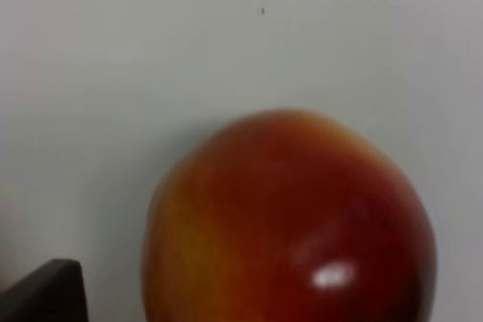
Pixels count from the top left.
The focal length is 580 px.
Where does the blurred apple at (288, 251) lie vertically with respect to the gripper's line of approach, according to the wrist camera (centimeters)?
up: 1.8 cm
